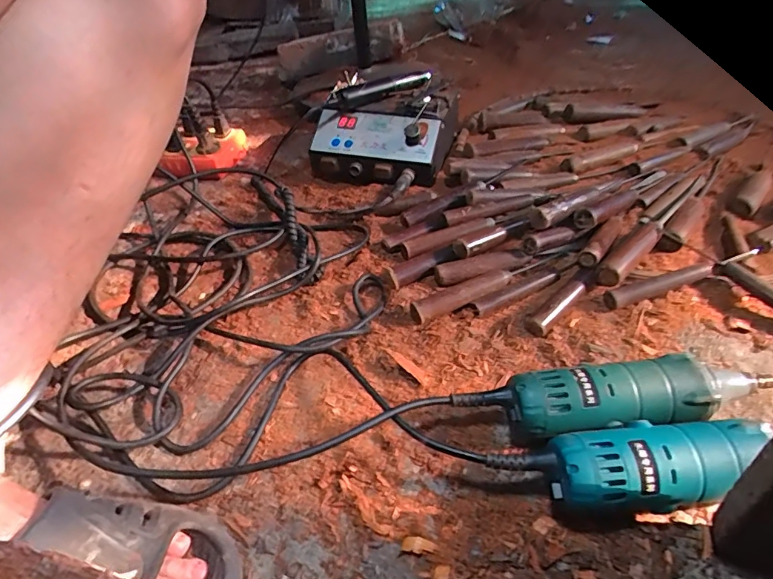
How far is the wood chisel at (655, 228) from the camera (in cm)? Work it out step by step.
Edges: (702, 175), (599, 284)
Actual size ~ 17.6 cm
Apparent size = sqrt((702 - 599)**2 + (284 - 175)**2) = 150 px
Focal length ~ 470 px
Distance from the camera = focal length * actual size / apparent size = 470 * 17.6 / 150 = 55.1 cm
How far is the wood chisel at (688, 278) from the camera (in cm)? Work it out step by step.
Edges: (603, 295), (772, 293)
Actual size ~ 17.7 cm
Apparent size = sqrt((772 - 603)**2 + (295 - 293)**2) = 169 px
Distance from the camera = focal length * actual size / apparent size = 470 * 17.7 / 169 = 49.2 cm
